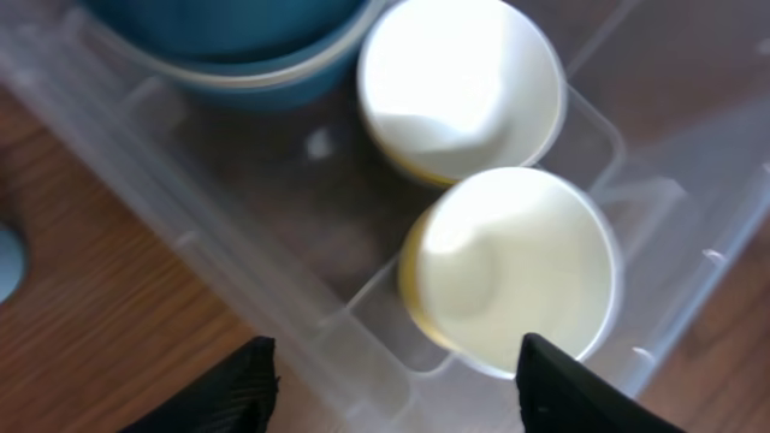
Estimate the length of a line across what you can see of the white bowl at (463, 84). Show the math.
Real span ≈ 12.2 cm
Edges: (359, 92), (566, 92)
Span in pixels = 566 − 359 = 207 px
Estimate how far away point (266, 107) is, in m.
0.249
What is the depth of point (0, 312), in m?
0.238
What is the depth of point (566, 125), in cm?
30.9
